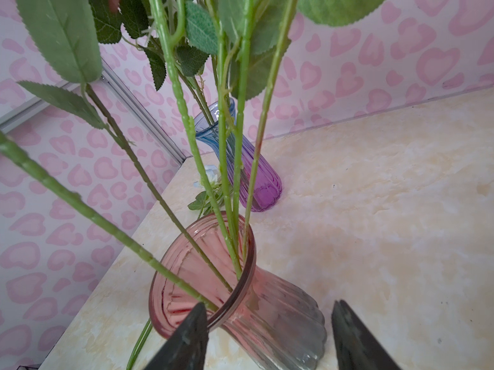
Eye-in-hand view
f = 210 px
Operator: If you spun the picture half a turn, which of the purple vase located at 267,191 or the pink vase located at 271,316 would sit lower in the frame?
Robot: The purple vase
Operator: In a depth map coloured red for near and blue for far, would the pink vase located at 271,316 be bluer than the purple vase located at 267,191?
Robot: No
